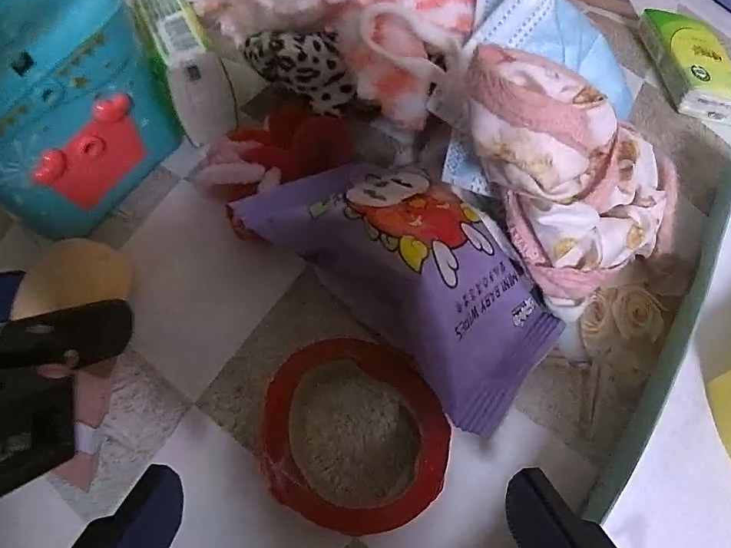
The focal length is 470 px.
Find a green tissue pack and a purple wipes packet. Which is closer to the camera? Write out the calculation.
Green tissue pack: at (696, 60), depth ≈ 15.0 cm
Purple wipes packet: at (439, 275), depth ≈ 11.3 cm
Comparison: 11.3 < 15.0
Closer to the camera: purple wipes packet
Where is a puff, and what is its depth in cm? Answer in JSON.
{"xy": [78, 275], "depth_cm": 14.3}
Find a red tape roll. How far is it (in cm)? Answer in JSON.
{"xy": [355, 436], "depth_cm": 14.4}
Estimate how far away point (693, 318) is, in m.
0.117
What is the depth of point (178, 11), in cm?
14.2
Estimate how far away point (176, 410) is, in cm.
15.0
